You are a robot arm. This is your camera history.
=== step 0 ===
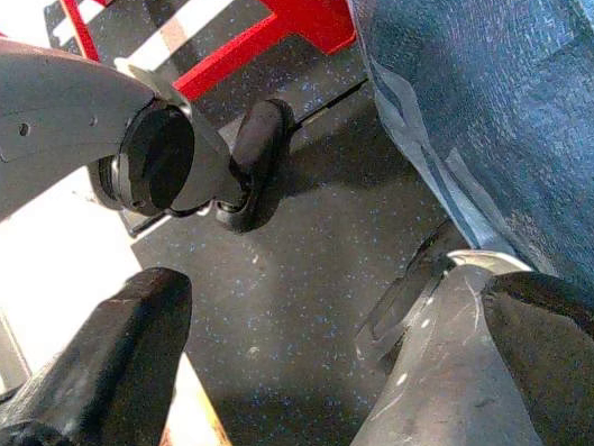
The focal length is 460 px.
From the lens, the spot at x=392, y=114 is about 12.3 in away.
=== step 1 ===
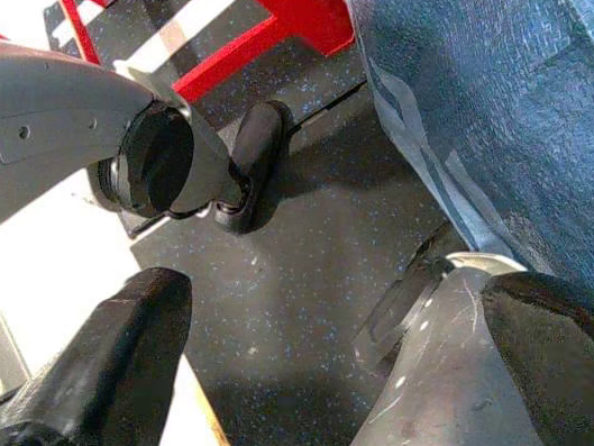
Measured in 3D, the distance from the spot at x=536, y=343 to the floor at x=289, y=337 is 24.4 in.
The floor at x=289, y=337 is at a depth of 26.9 in.
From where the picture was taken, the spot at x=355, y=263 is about 25.1 in away.
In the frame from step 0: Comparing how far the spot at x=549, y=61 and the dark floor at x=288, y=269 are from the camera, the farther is the dark floor at x=288, y=269.
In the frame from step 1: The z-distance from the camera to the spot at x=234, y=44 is 21.3 in.
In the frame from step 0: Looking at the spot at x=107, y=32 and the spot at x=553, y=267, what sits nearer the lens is the spot at x=553, y=267.
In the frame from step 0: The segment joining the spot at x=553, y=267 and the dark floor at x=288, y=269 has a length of 19.4 in.
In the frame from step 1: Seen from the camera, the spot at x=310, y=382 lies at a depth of 26.7 in.
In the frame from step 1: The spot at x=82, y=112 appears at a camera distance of 8.8 in.
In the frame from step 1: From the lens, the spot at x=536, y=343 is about 3.4 in away.
